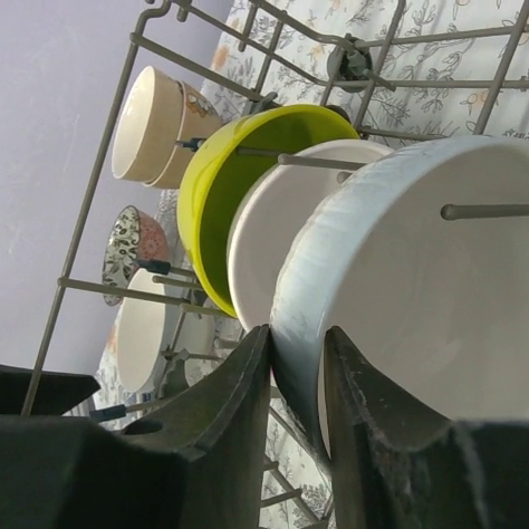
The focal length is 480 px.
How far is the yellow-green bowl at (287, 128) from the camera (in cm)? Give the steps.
Physical size ~ 9.0 cm
Edges: (193, 266), (303, 105)
Size in the image = sqrt((303 - 193)**2 + (266 - 105)**2) = 195 px
Distance from the camera = focal length * physical size / size in the image = 480 * 9.0 / 195 = 22.2 cm
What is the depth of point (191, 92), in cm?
47.5
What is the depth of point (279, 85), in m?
0.450
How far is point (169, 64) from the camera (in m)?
0.623
